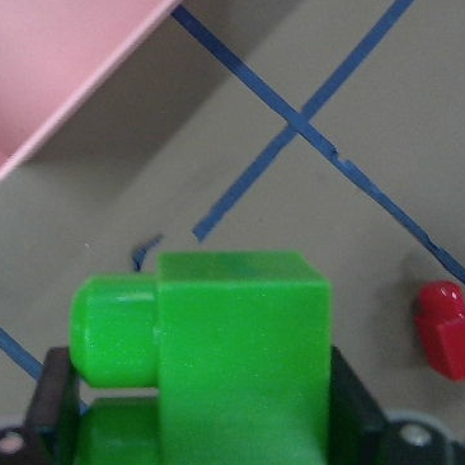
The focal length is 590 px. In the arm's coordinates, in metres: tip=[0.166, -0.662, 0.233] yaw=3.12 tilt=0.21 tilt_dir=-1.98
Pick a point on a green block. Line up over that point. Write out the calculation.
Green block: pixel (226, 329)
Spot straight below the gripper: (192, 376)
Offset right in the picture ≈ 0.004 m
Offset up in the picture ≈ 0.019 m
Picture right, in the arm's axes = (cos(yaw), sin(yaw)) = (cos(3.12), sin(3.12)) = (-1.000, 0.022)
Picture up, in the arm's axes = (-sin(yaw), cos(yaw)) = (-0.022, -1.000)
Move = offset right * picture right + offset up * picture up = 0.004 * (-1.000, 0.022) + 0.019 * (-0.022, -1.000) = (-0.004, -0.019) m
Goal = tip + move = (0.166, -0.662) + (-0.004, -0.019) = (0.162, -0.681) m
Distance to move = sqrt((-0.004)^2 + (-0.019)^2) = 0.019 m
Already lined up (within 0.02 m)? 0.019 < 0.02, so yes
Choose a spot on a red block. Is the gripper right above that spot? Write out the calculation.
Red block: pixel (452, 329)
Spot straight below the gripper: (192, 376)
Offset right in the picture ≈ 0.196 m
Offset up in the picture ≈ -0.034 m, after correcting for the viewing angle (in raw pixels, the point is above the landing spot)
Picture right, in the arm's axes = (cos(yaw), sin(yaw)) = (cos(3.12), sin(3.12)) = (-1.000, 0.022)
Picture up, in the arm's axes = (-sin(yaw), cos(yaw)) = (-0.022, -1.000)
Move = offset right * picture right + offset up * picture up = 0.196 * (-1.000, 0.022) + (-0.034) * (-0.022, -1.000) = (-0.195, 0.038) m
Goal = tip + move = (0.166, -0.662) + (-0.195, 0.038) = (-0.029, -0.624) m
Distance to move = sqrt((-0.195)^2 + 0.038^2) = 0.199 m
Lined up (within 0.02 m)? 0.199 >= 0.02, so no
